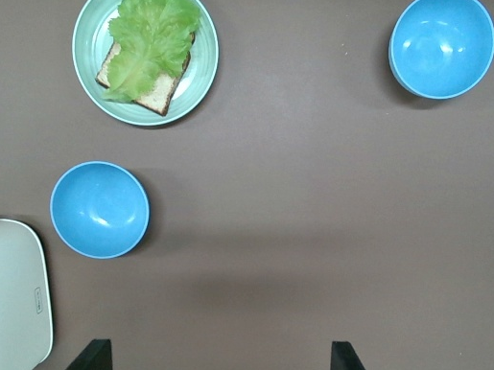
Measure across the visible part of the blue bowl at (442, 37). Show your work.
True span ≈ 13.3 cm
Edges: (406, 9), (478, 80)
Span in pixels = √((478 - 406)² + (80 - 9)²) = 101 px
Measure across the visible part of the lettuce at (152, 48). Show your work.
True span ≈ 10.0 cm
Edges: (110, 34), (184, 60)
Span in pixels = √((184 - 110)² + (60 - 34)²) = 78 px
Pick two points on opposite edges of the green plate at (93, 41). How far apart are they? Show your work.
True span ≈ 19.8 cm
Edges: (72, 50), (218, 50)
Span in pixels = 218 - 72 = 146 px
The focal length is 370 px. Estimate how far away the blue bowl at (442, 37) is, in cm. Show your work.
Distance = focal length × true span / span in pixels = 370 × 13.3 / 101 = 48.7 cm
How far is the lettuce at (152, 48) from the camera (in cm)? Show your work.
Distance = focal length × true span / span in pixels = 370 × 10.0 / 78 = 47.4 cm
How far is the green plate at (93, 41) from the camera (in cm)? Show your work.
Distance = focal length × true span / span in pixels = 370 × 19.8 / 146 = 50.2 cm
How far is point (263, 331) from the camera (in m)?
0.58
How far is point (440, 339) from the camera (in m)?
0.58
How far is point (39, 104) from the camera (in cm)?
53.5
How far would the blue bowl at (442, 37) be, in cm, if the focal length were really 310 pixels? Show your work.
Distance = focal length × true span / span in pixels = 310 × 13.3 / 101 = 40.8 cm
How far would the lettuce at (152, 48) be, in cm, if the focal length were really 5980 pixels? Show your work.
Distance = focal length × true span / span in pixels = 5980 × 10.0 / 78 = 766.7 cm
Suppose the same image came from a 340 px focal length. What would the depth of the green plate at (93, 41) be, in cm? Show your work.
Distance = focal length × true span / span in pixels = 340 × 19.8 / 146 = 46.1 cm
